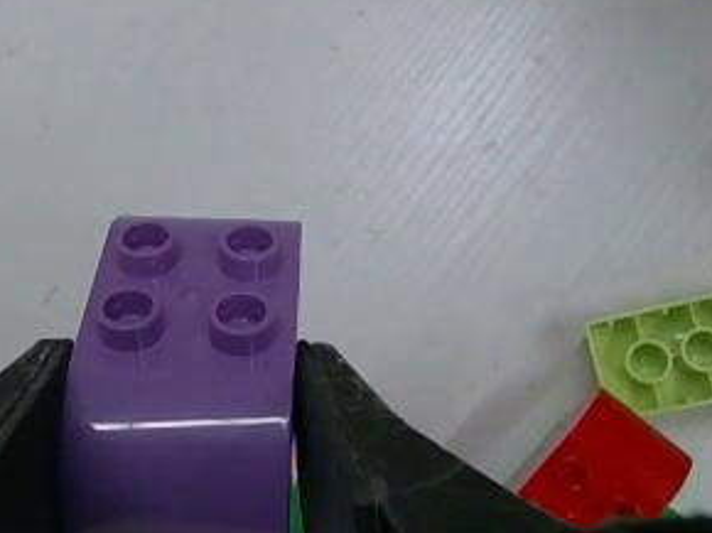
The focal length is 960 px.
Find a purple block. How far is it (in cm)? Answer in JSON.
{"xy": [175, 465], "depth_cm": 12.9}
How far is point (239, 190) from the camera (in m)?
0.349
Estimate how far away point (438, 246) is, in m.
0.328
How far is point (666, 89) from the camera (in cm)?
31.2
